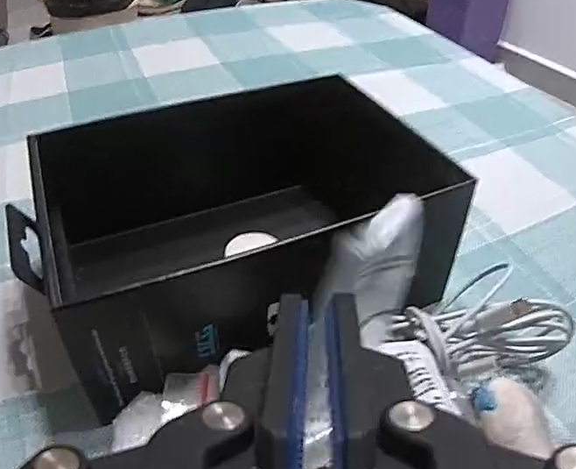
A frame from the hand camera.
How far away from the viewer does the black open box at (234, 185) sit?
32 cm

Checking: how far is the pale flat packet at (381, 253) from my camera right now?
18 cm

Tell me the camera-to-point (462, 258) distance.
29 cm

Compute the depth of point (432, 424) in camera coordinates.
8 cm

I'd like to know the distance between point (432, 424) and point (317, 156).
26 cm

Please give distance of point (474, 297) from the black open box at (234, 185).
15 cm

